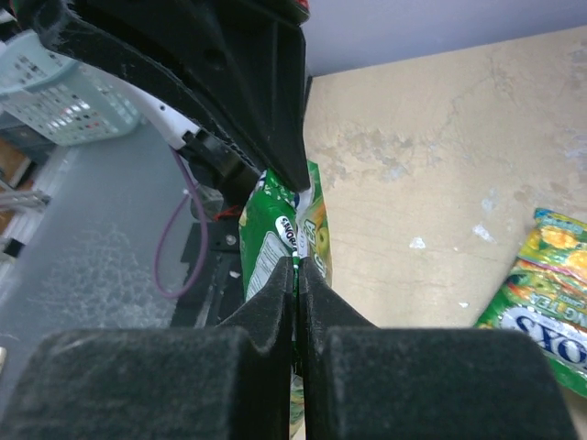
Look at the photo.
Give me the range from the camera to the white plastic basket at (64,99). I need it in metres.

roughly 0.644 m

